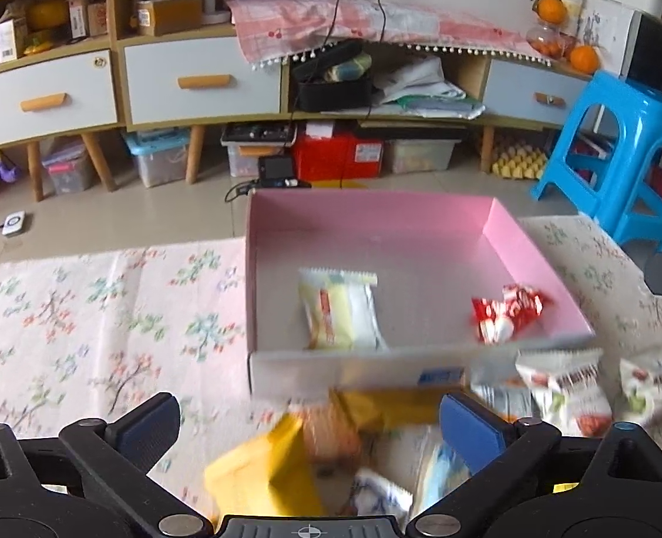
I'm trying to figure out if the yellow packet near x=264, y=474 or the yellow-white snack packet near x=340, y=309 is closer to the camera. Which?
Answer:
yellow packet
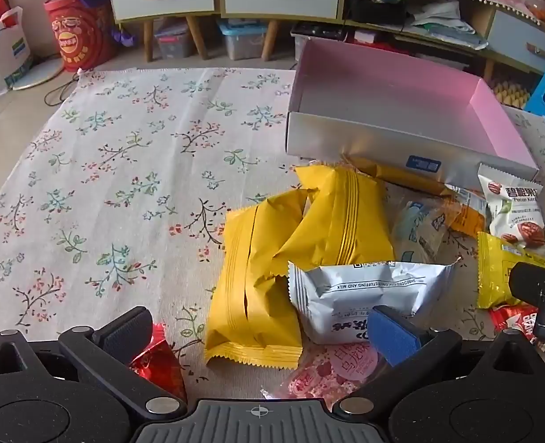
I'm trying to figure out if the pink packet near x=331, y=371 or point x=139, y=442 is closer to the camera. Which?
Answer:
point x=139, y=442
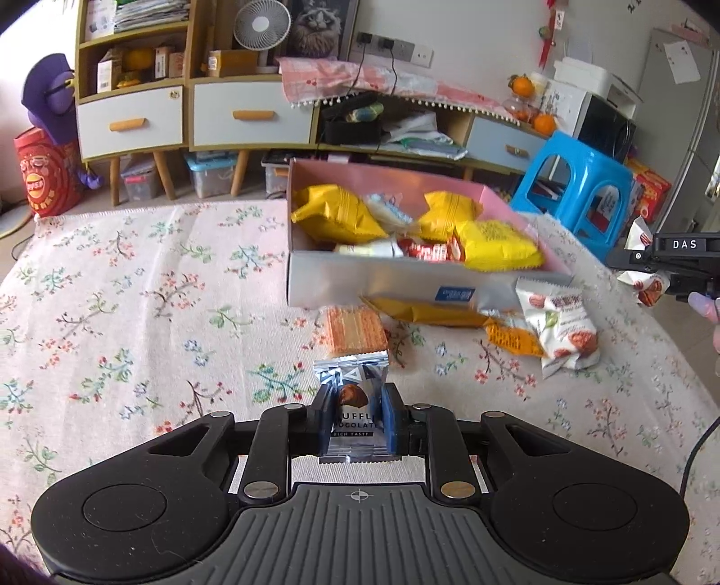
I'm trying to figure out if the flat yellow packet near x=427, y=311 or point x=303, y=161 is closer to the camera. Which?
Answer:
flat yellow packet near x=427, y=311
